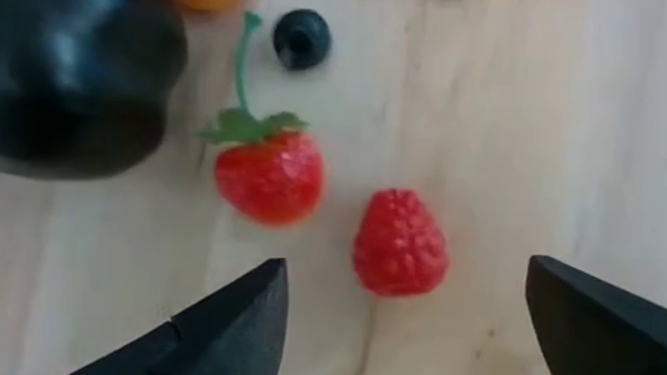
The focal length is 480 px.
Report the depth value at the raspberry at [399, 240].
[A] 11 centimeters
[B] 5 centimeters
Answer: [A] 11 centimeters
Range to the big dark fruit at [37, 48]?
[A] 9 centimeters
[B] 17 centimeters
Answer: [A] 9 centimeters
Estimate how far from the lens the spot at [660, 79] is.
[A] 6 centimeters
[B] 25 centimeters
[C] 3 centimeters
[D] 13 centimeters
Answer: [D] 13 centimeters
Please identify which of the spot at [615, 322] and the strawberry at [269, 172] is nearest the camera.
[A] the spot at [615, 322]
[B] the strawberry at [269, 172]
Answer: [A] the spot at [615, 322]
Camera-to-spot at [380, 313] range?
[A] 8 centimeters
[B] 13 centimeters
Answer: [B] 13 centimeters
